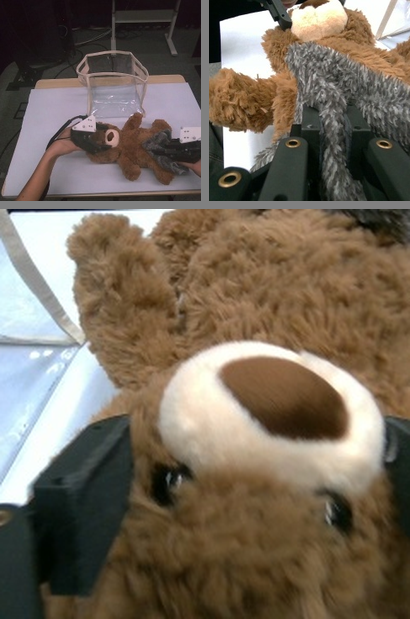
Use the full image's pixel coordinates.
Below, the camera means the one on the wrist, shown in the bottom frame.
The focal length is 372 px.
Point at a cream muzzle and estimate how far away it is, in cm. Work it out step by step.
Pixel: (274, 409)
Edges: (163, 396), (382, 432)
Apparent span = sqrt((382 - 163)^2 + (432 - 396)^2) = 222 px
True span ≈ 5.7 cm
Distance = focal length * true span / apparent span = 372 * 5.7 / 222 = 9.6 cm
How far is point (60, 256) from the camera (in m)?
0.390
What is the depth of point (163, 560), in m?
0.084
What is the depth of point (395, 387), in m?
0.144
